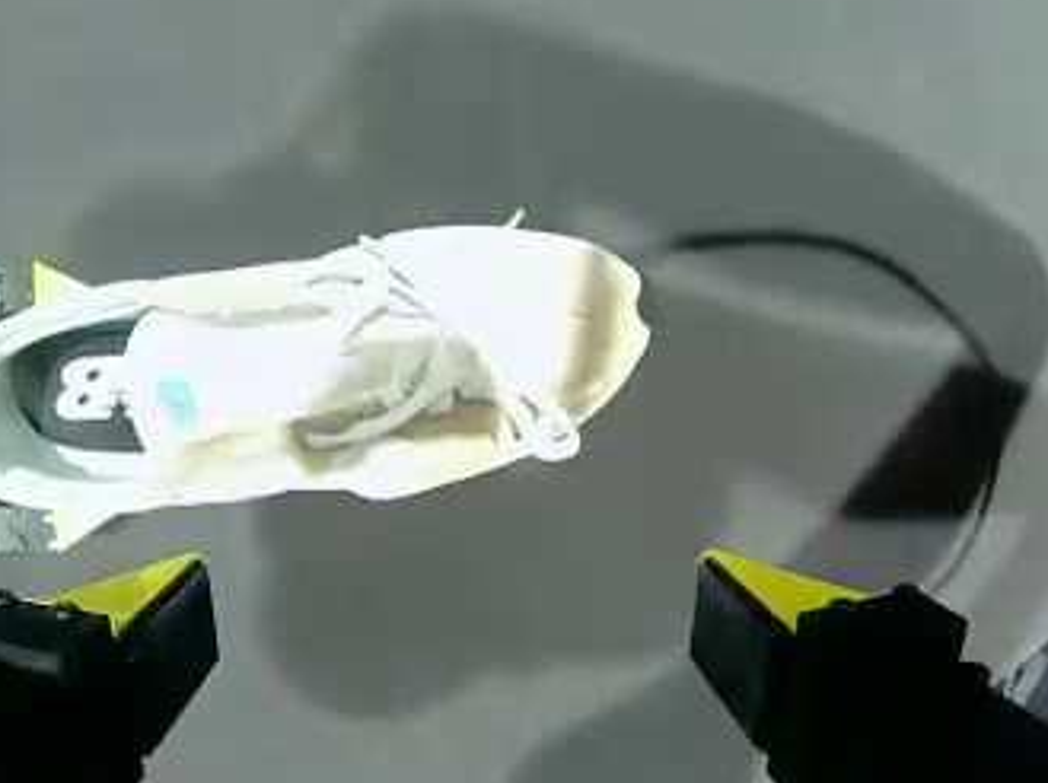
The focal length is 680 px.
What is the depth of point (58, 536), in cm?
23.1
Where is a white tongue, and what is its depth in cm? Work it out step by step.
Position in the image: (208, 380)
Endpoints: (251, 320), (272, 429)
Size in the image = √((272 − 251)² + (429 − 320)²) = 111 px
Actual size ≈ 3.6 cm
Depth = focal length × actual size ÷ size in the image = 680 × 3.6 ÷ 111 = 22.1 cm
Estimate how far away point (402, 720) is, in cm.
30.1
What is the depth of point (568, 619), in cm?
31.5
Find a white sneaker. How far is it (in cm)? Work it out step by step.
Position in the image: (422, 358)
Endpoints: (260, 267), (295, 487)
Size in the image = √((295 − 260)² + (487 − 267)²) = 223 px
Actual size ≈ 7.6 cm
Depth = focal length × actual size ÷ size in the image = 680 × 7.6 ÷ 223 = 23.2 cm
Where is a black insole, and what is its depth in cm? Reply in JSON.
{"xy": [62, 373], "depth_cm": 24.6}
